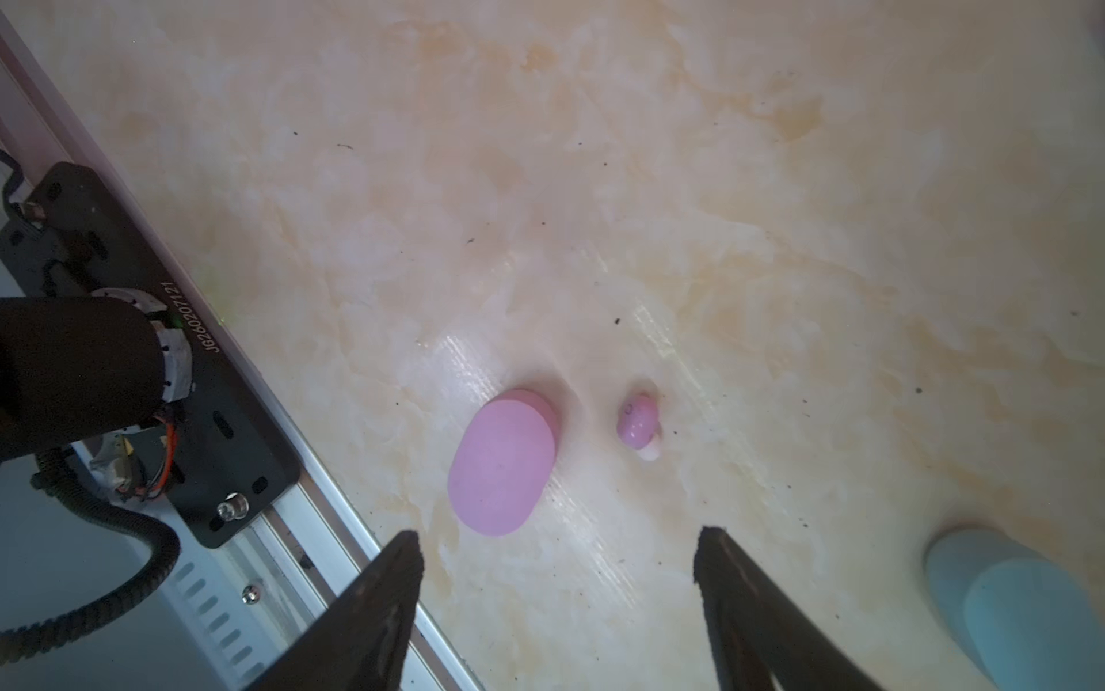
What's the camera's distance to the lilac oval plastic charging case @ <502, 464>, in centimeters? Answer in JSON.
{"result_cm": 16.5}
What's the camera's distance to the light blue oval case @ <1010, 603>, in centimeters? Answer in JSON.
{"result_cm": 14.4}
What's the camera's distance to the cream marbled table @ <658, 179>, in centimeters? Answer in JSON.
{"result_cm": 17.1}
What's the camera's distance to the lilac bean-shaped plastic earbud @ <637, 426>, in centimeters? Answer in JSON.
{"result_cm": 16.8}
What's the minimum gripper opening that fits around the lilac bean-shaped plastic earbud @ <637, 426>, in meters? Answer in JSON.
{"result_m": 0.018}
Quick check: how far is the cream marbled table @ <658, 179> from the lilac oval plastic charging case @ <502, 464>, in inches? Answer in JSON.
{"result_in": 5.3}
